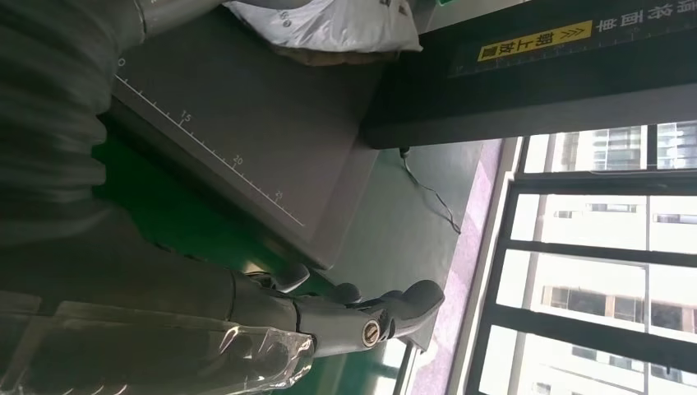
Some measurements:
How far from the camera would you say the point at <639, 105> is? 0.225 meters
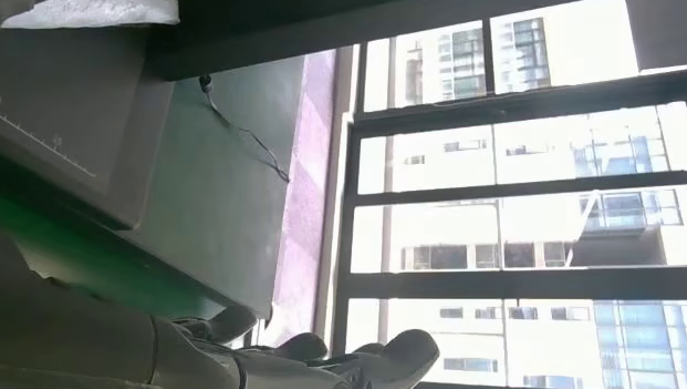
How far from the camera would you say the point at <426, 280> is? 1.860 meters
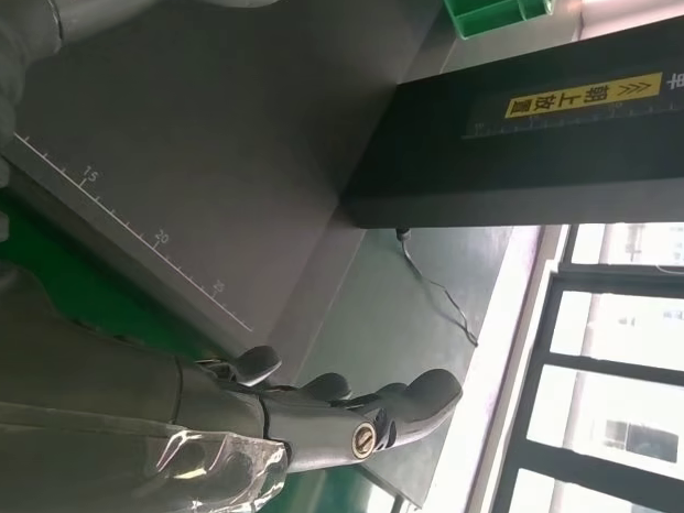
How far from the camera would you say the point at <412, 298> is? 0.483 meters
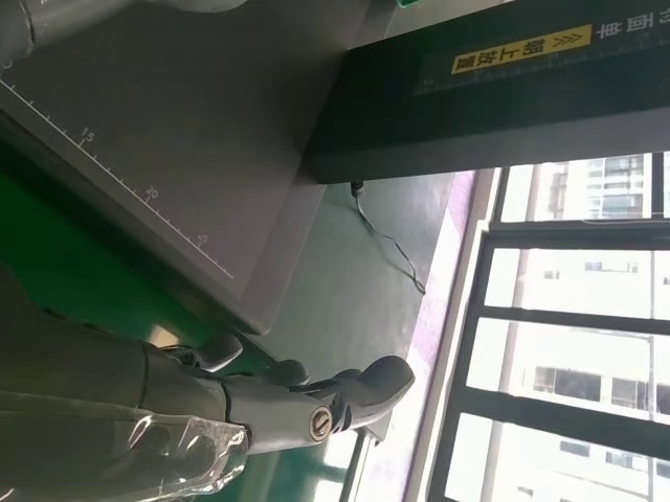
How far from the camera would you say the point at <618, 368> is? 1.611 meters
